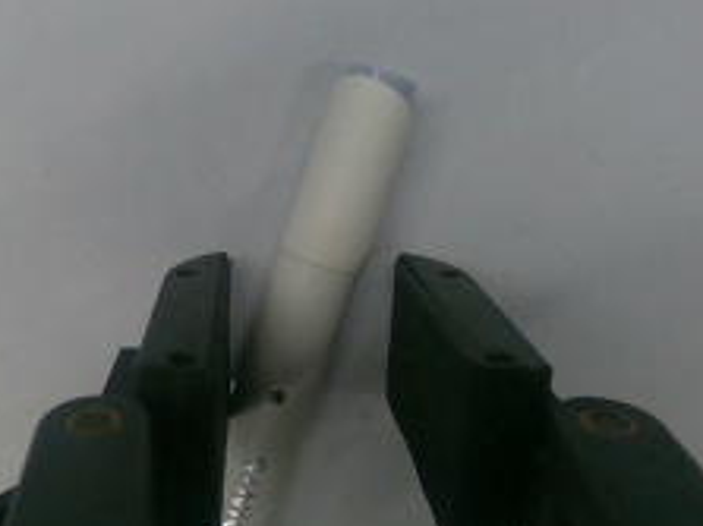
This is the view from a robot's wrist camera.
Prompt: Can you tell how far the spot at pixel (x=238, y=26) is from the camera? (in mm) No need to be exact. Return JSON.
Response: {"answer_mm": 101}

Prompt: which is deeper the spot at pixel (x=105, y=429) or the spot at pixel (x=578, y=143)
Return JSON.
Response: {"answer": "spot at pixel (x=578, y=143)"}

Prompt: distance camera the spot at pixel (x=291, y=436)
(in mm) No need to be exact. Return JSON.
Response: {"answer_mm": 94}

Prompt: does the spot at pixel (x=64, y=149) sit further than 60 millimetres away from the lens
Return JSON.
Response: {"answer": true}

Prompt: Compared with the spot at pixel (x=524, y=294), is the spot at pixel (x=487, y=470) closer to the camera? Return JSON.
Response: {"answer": true}

